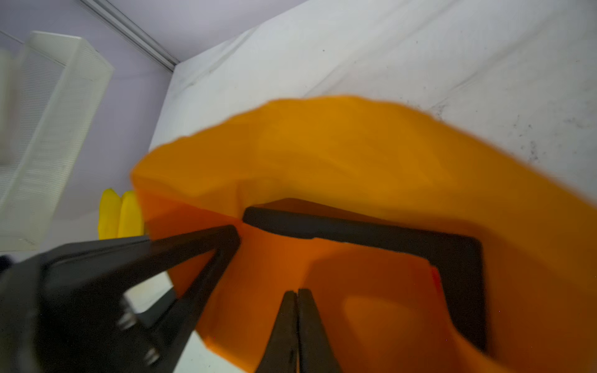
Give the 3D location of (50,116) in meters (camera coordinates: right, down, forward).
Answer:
(-0.373, -0.091, 0.320)

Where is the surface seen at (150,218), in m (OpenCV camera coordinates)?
(-0.069, 0.017, 0.100)

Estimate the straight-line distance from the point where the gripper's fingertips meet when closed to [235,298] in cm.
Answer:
4.4

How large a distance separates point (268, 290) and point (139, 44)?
69.2cm

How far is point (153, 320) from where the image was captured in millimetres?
98

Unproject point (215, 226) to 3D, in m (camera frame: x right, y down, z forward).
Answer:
(-0.048, 0.026, 0.128)

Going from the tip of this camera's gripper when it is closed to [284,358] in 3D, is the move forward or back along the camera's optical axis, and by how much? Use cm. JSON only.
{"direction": "back", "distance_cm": 3.5}

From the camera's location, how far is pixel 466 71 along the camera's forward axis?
21.7 cm

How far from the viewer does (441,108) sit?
219 mm

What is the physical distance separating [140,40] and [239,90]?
36.0 centimetres

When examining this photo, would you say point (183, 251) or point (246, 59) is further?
point (246, 59)

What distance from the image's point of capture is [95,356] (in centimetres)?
7.2

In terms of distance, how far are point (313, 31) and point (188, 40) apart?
373mm

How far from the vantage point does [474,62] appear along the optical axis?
216mm

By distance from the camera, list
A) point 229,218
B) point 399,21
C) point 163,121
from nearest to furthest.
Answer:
point 229,218
point 399,21
point 163,121

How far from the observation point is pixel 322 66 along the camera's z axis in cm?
31.7

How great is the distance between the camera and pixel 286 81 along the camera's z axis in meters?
0.349

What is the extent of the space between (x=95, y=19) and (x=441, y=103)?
2.323ft

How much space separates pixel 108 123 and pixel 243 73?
35.6 cm

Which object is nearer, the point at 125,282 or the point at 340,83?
the point at 125,282

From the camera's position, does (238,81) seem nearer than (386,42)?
No

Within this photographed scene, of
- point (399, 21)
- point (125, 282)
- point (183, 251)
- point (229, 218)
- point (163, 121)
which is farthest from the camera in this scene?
point (163, 121)

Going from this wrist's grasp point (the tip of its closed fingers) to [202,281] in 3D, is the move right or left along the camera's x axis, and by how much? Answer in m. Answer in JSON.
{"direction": "left", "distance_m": 0.050}

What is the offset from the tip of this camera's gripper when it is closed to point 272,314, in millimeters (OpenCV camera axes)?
(-10, 14, 14)

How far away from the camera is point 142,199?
9.8 cm

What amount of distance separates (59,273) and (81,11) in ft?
2.144

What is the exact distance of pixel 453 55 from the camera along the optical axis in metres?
0.228
